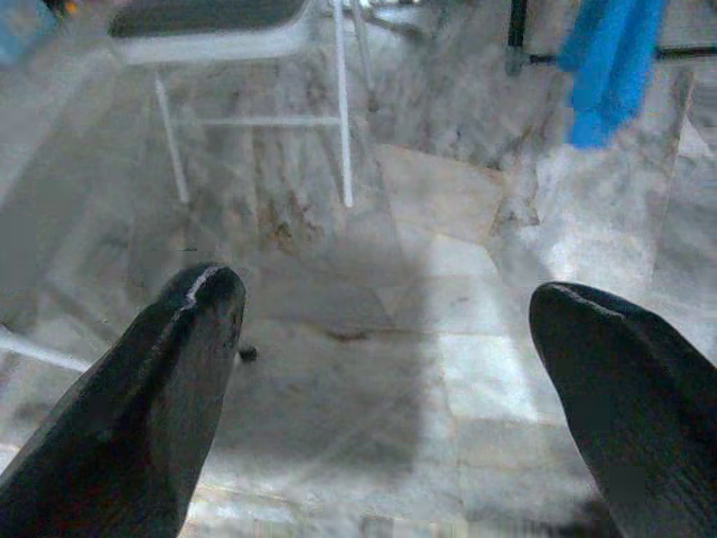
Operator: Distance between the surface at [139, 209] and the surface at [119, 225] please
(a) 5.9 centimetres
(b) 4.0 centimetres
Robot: (a) 5.9 centimetres
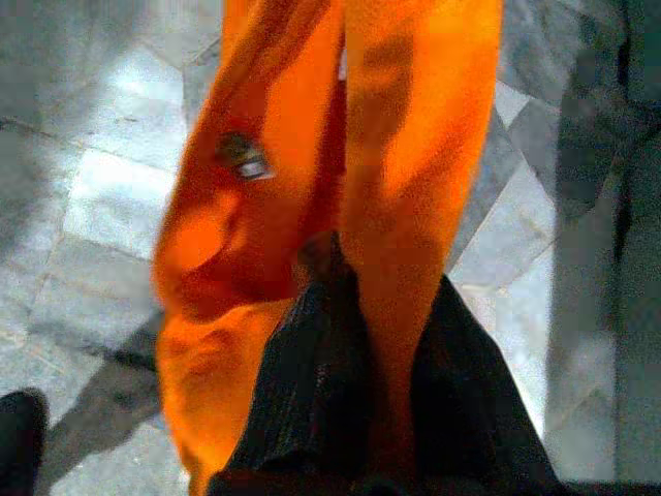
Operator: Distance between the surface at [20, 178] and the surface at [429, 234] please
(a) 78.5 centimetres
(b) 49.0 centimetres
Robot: (a) 78.5 centimetres
